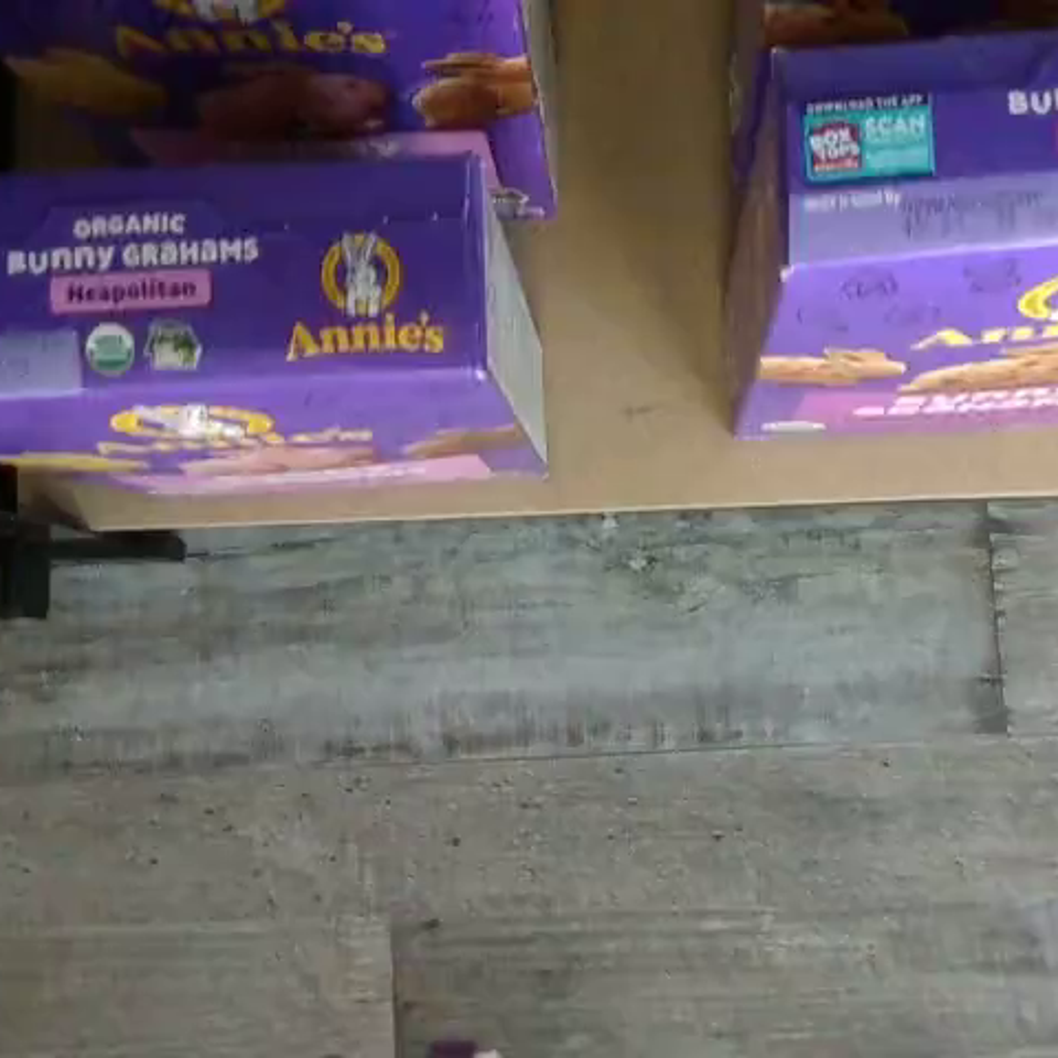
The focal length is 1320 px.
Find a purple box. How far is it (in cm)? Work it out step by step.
Position in the image: (177, 82)
Edge pixels: (65, 108), (547, 108)
Size in pixels = 547 - 65 = 482 px
True size ~ 13.4 cm
Depth = focal length * true size / size in pixels = 1320 * 13.4 / 482 = 36.7 cm
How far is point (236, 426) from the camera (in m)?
0.297
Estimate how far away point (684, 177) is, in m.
0.464
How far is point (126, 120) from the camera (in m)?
0.377
